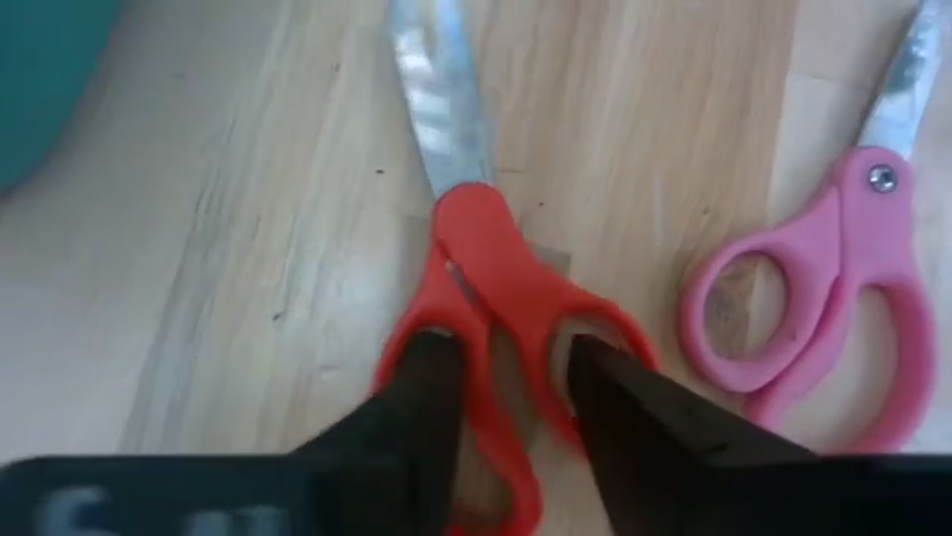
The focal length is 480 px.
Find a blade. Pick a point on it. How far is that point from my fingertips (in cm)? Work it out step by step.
Where the fingertips would meet: pixel (524, 356), depth ~ 11.0 cm
Blade: pixel (432, 45), depth ~ 9.2 cm
Forward = object depth - fingertip depth = 9.2 - 11.0 = -1.8 cm
Right of the fingertips ~ -1.9 cm
Down from the fingertips ~ -6.3 cm
Distance = sqrt(forward**2 + right**2 + down**2) = sqrt((-1.8)**2 + (-1.9)**2 + (-6.3)**2) = 6.8 cm
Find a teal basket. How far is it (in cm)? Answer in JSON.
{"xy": [54, 30], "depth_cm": 9.2}
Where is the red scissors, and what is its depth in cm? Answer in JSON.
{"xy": [487, 285], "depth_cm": 8.8}
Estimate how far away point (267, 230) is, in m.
0.091
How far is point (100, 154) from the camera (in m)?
0.095
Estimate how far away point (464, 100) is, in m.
0.092
